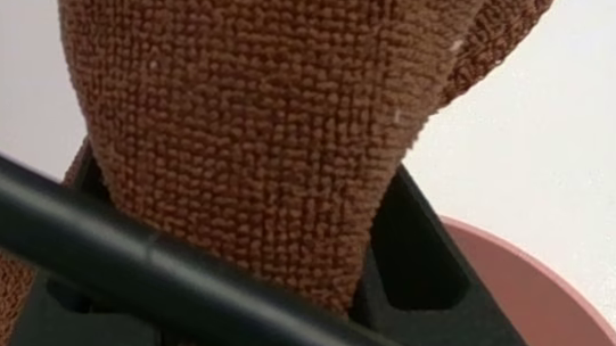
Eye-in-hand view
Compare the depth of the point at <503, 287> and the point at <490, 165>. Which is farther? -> It's the point at <490, 165>.
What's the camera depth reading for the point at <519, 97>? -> Looks like 0.381 m.
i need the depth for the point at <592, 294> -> 0.303 m from the camera.
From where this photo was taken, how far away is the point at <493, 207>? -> The point at <493, 207> sits about 0.336 m away.
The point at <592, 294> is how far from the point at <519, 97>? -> Estimated: 0.113 m.
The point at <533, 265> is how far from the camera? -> I'd estimate 0.230 m.
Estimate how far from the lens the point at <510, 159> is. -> Depth: 0.354 m.
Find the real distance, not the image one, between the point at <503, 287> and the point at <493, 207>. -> The distance is about 0.102 m.
